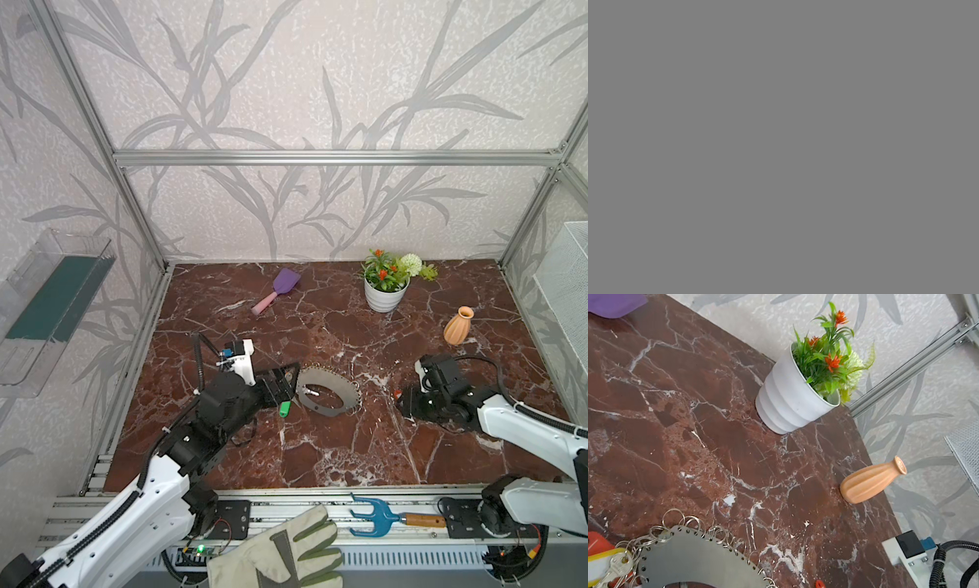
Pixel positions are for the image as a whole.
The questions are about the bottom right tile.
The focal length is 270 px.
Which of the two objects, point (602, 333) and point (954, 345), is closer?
point (602, 333)

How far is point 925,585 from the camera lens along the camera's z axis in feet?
1.061

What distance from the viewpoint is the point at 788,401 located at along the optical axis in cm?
45.5

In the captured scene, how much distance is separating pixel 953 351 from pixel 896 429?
0.240m

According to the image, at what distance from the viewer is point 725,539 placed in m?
0.309

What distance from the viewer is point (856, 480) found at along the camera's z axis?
56.1 centimetres

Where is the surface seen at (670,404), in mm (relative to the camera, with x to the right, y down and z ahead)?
(-158, -46, 360)

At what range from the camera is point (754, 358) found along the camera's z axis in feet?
1.993

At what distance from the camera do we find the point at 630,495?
0.840 feet

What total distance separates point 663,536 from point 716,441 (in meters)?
0.165

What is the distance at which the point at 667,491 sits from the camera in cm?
28.8

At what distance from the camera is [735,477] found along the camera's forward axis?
0.379 metres

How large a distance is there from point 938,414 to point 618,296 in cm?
79.5

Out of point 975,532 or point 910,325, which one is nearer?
point 975,532

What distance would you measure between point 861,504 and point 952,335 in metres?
0.518

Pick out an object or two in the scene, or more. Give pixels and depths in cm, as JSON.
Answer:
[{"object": "yellow key", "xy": [591, 570], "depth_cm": 19.1}]

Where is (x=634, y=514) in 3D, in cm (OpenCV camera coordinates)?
(-15.0, 7.0, 24.9)

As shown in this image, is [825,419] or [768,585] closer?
[768,585]
